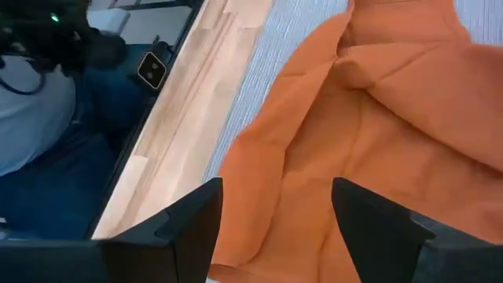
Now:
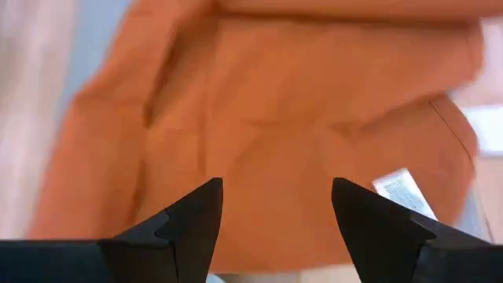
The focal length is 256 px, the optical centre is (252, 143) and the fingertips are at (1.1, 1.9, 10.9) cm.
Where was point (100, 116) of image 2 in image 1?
[255, 154]
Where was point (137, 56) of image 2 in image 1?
[288, 108]
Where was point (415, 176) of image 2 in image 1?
out of view
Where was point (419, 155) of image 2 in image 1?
out of view
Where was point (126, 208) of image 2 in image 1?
[264, 231]
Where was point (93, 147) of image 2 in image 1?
[248, 176]
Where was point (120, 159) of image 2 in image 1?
[265, 190]
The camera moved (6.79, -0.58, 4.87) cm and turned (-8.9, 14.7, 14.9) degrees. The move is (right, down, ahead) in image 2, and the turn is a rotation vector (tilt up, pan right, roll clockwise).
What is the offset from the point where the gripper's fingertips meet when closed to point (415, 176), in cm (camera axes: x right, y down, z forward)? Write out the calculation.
Match in image 1: out of view, so can't triangulate
Depth ≈ 19.2 cm
Right of the camera ≈ 12.4 cm
Down from the camera ≈ 2.5 cm
Offset = (right, down, depth) - fingertips = (12.4, 2.5, 19.2) - (1.1, 1.9, 10.9) = (11.3, 0.6, 8.3) cm
Would the fingertips close on that exact spot? no
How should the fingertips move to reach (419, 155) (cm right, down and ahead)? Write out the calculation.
Match in image 1: out of view, so can't triangulate
Depth ≈ 19.5 cm
Right of the camera ≈ 12.9 cm
Down from the camera ≈ 1.0 cm
Offset = (right, down, depth) - fingertips = (12.9, 1.0, 19.5) - (1.1, 1.9, 10.9) = (11.8, -0.9, 8.6) cm
Would the fingertips close on that exact spot? no
